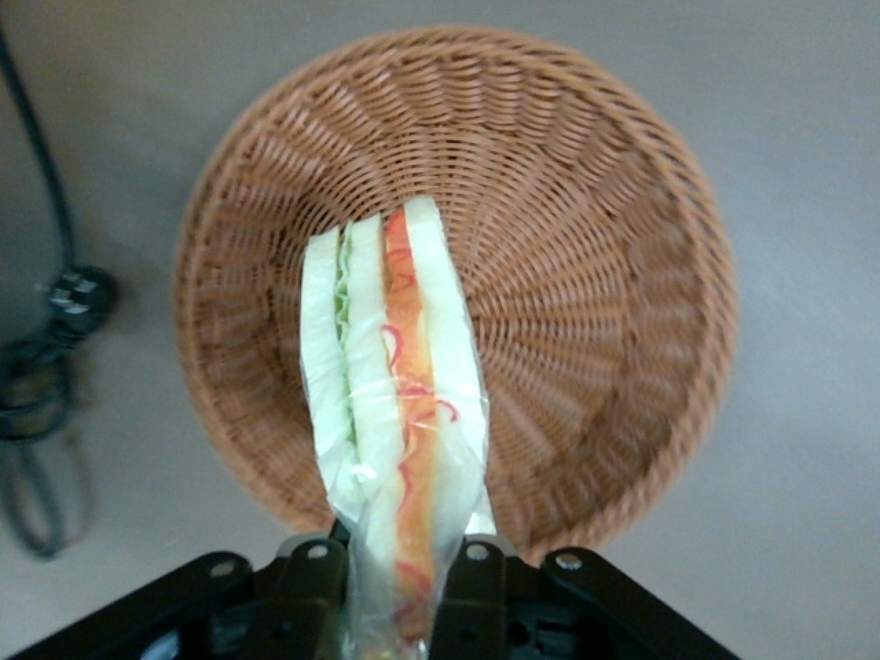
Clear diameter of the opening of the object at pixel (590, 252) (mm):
264
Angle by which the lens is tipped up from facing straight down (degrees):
13
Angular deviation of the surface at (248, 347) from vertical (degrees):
37
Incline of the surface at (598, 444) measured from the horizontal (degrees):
57
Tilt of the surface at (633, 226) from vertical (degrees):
30
